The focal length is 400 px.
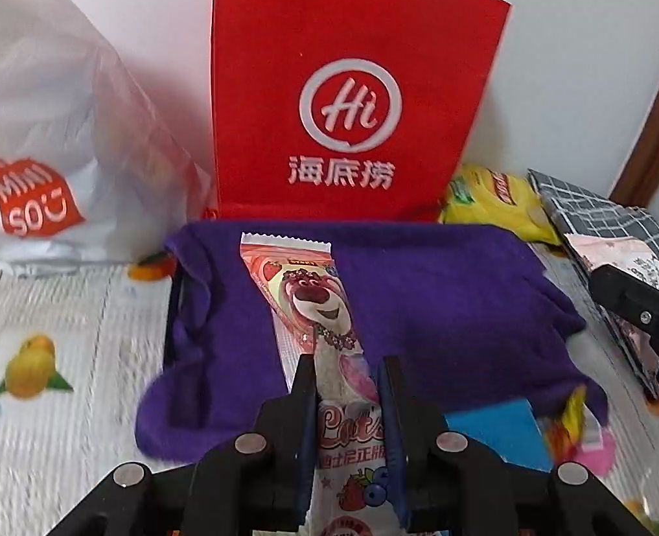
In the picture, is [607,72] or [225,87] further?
[607,72]

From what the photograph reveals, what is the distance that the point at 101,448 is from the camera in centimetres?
23.5

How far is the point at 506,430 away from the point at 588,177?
1.784 ft

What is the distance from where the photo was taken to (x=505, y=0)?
35.3 cm

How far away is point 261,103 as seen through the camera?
0.294 m

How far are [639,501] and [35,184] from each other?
59.3cm

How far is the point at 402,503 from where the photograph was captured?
6.9 centimetres

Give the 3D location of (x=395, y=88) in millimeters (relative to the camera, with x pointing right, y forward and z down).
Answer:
(52, 296, -145)

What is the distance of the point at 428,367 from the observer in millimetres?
316

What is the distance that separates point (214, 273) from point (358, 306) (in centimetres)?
13.5

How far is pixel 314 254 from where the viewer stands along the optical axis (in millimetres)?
148

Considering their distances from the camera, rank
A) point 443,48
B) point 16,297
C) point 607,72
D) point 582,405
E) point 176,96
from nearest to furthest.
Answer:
1. point 582,405
2. point 443,48
3. point 16,297
4. point 176,96
5. point 607,72

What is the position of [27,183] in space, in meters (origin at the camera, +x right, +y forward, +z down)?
(-0.251, 0.255, -0.069)

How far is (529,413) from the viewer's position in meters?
0.236

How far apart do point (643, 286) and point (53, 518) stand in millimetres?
371

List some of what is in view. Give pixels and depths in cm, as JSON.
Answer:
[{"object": "purple cloth", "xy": [439, 308], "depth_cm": 36.4}, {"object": "red paper bag", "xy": [355, 88], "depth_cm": 29.4}, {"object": "pink bear wafer pack", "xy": [335, 373], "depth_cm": 11.0}]

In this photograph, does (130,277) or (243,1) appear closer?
(243,1)

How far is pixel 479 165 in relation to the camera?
1.693ft
